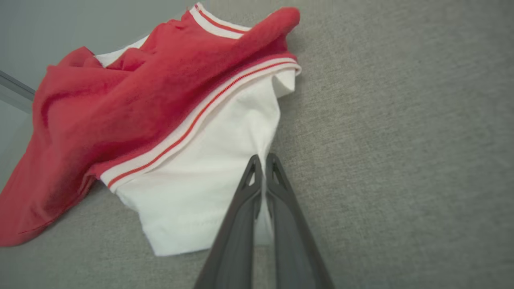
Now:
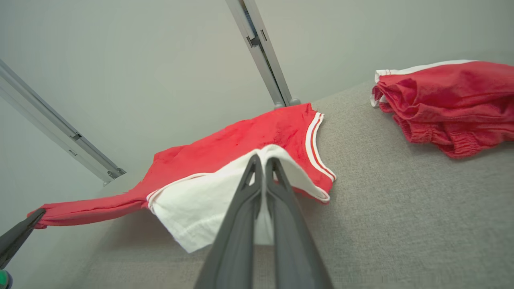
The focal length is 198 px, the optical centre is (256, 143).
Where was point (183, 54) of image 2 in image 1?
out of view
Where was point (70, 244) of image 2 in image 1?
out of view
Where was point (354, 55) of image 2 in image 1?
out of view
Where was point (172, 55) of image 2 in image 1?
out of view
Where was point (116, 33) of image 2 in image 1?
out of view
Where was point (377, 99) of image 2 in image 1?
out of view
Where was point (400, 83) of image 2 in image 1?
out of view
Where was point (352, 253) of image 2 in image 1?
[365, 95]
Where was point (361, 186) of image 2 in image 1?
[369, 14]
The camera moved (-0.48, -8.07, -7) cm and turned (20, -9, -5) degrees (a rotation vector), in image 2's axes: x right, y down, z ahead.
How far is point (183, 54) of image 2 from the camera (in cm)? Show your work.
Match in image 1: out of view, so can't triangulate
Depth by eye ≈ 70.9 cm
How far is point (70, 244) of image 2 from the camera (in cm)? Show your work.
Match in image 1: out of view, so can't triangulate
Depth by eye ≈ 41.7 cm
